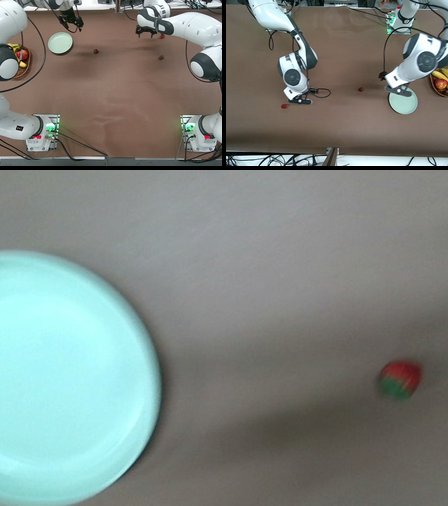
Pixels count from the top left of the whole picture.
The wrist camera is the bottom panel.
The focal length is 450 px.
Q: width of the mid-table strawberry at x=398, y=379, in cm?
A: About 3.3 cm, judging by the image.
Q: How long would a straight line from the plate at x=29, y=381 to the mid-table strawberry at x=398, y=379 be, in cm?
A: Approximately 29.9 cm.
